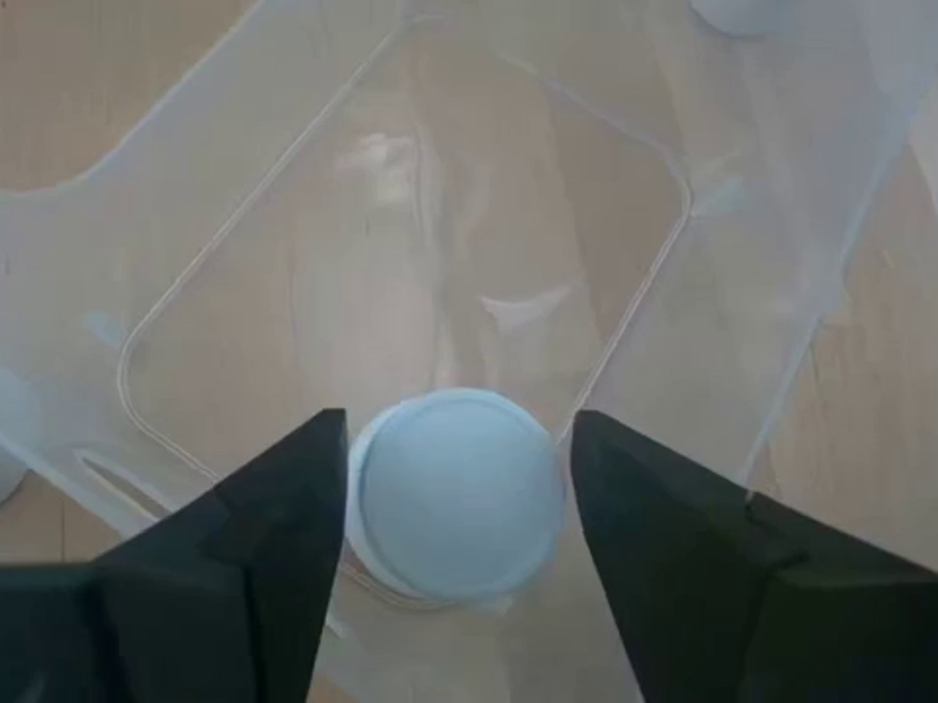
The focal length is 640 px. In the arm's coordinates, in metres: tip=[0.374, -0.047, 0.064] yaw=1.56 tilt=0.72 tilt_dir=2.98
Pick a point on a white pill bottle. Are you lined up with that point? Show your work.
White pill bottle: at (456, 487)
Going straight down, the gripper lands at: (461, 459)
Offset right in the image ≈ -0.001 m
Offset up in the image ≈ -0.004 m
Image right, in the arm's axes = (cos(yaw), sin(yaw)) = (cos(1.56), sin(1.56)) = (0.011, 1.000)
Image up, in the arm's axes = (-sin(yaw), cos(yaw)) = (-1.000, 0.011)
Move = offset right · image right + offset up · image up = -0.001 · (0.011, 1.000) + (-0.004) · (-1.000, 0.011) = (0.004, -0.001) m
Goal = tip + move = (0.374, -0.047) + (0.004, -0.001) = (0.378, -0.048) m
Length of the move = √(0.004² + (-0.001)²) = 0.004 m
Lined up (within 0.02 m)? 0.004 < 0.02, so yes
